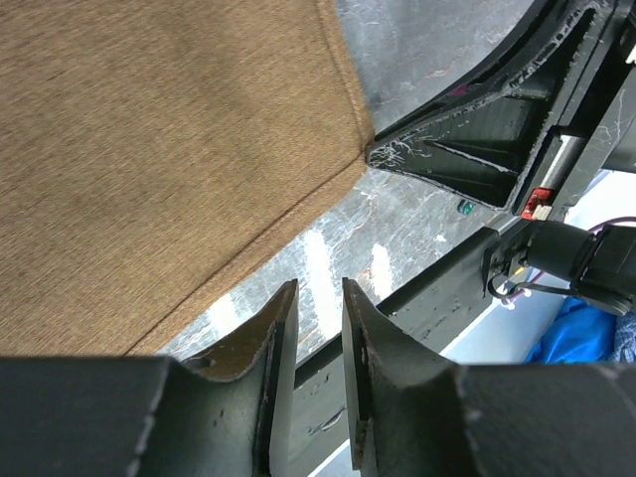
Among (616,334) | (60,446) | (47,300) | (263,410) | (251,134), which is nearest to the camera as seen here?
(60,446)

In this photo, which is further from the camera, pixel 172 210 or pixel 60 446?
pixel 172 210

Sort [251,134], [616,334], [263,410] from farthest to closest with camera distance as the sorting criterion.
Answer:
1. [616,334]
2. [251,134]
3. [263,410]

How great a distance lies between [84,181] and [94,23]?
5.4cm

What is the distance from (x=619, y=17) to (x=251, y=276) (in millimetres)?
194

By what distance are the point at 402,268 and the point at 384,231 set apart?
0.174ft

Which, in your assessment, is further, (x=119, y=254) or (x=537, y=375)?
(x=119, y=254)

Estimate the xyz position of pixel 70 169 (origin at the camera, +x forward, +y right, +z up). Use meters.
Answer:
(0.140, -0.092, 0.026)

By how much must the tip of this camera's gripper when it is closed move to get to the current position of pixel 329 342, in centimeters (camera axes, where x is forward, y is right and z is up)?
(14.9, 0.6, -6.0)

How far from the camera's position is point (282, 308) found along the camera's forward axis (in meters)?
0.113

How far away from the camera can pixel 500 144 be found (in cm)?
19.1

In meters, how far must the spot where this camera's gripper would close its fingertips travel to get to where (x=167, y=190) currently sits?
0.078

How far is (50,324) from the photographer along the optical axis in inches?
6.13

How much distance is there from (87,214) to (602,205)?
796 millimetres

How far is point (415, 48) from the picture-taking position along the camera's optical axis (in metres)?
0.237

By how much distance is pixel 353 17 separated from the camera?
199 mm

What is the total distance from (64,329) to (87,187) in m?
0.062

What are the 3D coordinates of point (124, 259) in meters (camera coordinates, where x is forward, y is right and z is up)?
(0.166, -0.085, -0.008)

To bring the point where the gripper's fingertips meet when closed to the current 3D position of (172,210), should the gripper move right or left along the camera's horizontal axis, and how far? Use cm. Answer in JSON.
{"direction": "left", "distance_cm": 6.5}

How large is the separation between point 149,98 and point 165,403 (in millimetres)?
139

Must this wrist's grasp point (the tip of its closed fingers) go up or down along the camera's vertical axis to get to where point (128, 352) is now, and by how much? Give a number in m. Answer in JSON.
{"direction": "down", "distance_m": 0.035}

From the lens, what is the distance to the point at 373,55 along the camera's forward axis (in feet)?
0.713

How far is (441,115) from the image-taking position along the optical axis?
19.2 cm

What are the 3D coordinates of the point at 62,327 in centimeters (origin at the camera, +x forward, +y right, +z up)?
(15.9, -10.8, -3.6)

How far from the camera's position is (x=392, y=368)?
7.1 cm

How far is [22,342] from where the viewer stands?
5.99 inches

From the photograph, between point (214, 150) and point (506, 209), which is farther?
point (506, 209)
